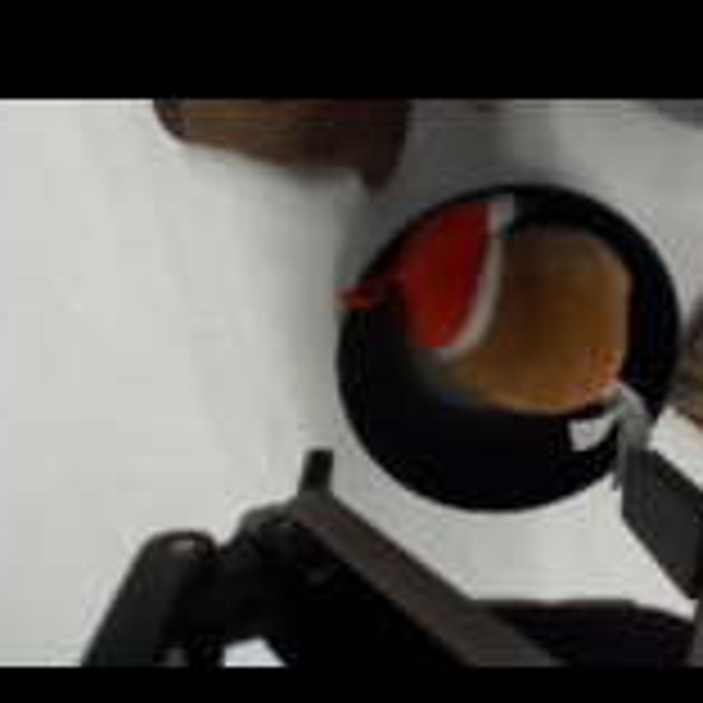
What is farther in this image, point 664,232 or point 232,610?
point 664,232

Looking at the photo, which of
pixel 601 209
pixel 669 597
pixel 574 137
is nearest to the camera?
pixel 601 209

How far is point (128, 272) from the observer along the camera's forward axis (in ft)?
1.107

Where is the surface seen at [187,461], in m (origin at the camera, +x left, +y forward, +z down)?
(0.112, 0.372, 0.076)

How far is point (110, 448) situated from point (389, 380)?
197 mm

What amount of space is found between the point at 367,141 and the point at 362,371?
119 millimetres

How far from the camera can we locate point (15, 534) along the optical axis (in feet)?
1.297

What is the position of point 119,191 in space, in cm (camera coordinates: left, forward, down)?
(13.3, 32.5, -9.1)

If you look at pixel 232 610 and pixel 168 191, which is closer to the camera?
pixel 232 610

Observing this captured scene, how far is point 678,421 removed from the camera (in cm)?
34.5

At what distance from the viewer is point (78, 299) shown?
0.344 m

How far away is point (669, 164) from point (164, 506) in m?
0.383

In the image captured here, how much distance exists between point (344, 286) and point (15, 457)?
0.256m

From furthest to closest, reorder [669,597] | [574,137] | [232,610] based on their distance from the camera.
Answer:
[669,597]
[574,137]
[232,610]

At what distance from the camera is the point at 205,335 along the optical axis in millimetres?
346

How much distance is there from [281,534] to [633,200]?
295 mm

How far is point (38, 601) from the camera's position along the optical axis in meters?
0.411

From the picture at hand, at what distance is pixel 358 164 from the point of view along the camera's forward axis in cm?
28.2

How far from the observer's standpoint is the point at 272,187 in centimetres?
31.9

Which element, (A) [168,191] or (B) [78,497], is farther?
(B) [78,497]

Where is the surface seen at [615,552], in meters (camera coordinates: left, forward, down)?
(-0.188, 0.374, 0.144)

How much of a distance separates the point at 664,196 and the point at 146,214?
297 millimetres

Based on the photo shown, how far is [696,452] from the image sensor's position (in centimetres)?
35.0
